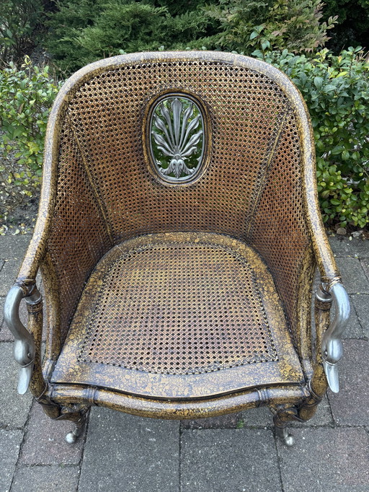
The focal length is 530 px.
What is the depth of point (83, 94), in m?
1.14
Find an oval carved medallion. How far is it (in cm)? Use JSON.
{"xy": [176, 138], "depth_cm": 124.7}
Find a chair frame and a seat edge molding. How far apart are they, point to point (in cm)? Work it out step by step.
Chair frame: at (177, 409), depth ~ 101.3 cm
Seat edge molding: at (178, 406), depth ~ 101.6 cm
Offset across the image ~ 0.5 cm
Depth offset = 101.6 - 101.3 = 0.3 cm
Straight-line distance = sqrt(offset across the image**2 + depth offset**2) = sqrt(0.5**2 + 0.3**2) = 0.6 cm
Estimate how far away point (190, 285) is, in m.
1.20
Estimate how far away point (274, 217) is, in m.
1.18
